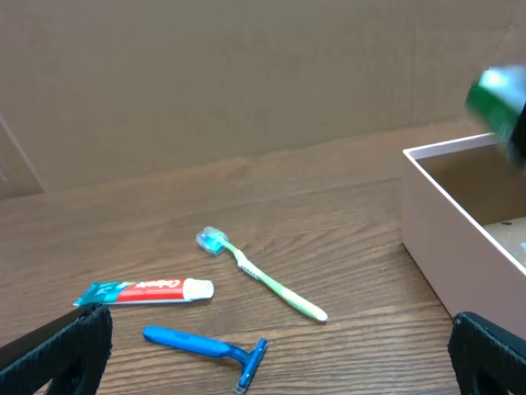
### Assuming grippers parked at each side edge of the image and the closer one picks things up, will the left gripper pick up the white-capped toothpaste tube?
yes

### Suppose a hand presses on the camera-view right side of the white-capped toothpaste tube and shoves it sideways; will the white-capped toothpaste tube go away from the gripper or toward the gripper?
away from the gripper

